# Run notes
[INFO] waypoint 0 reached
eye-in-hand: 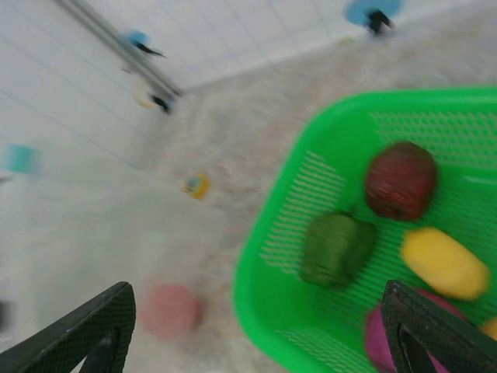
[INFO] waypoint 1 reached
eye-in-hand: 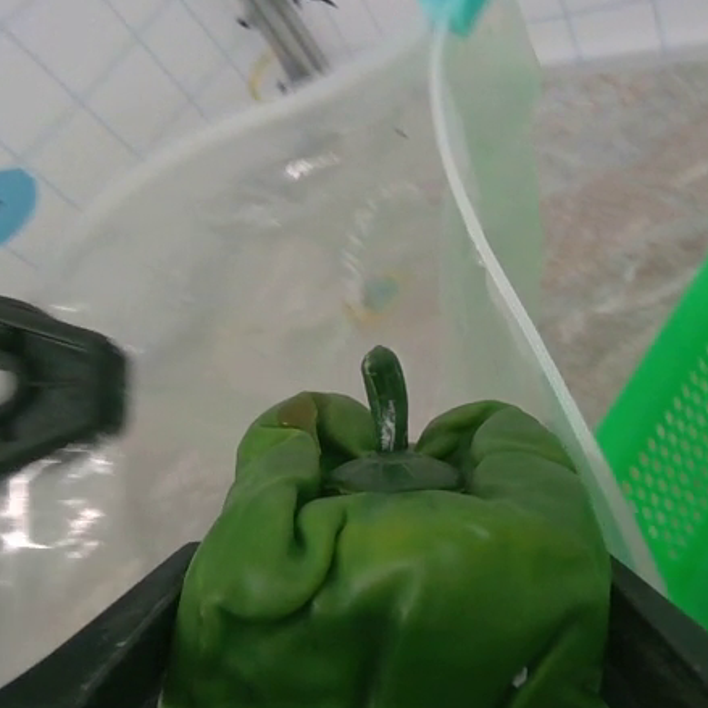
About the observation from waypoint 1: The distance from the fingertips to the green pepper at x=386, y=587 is 2.8 cm.
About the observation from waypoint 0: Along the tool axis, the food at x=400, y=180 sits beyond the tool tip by 18.1 cm.
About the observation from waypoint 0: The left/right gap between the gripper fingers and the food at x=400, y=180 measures 13.1 cm right.
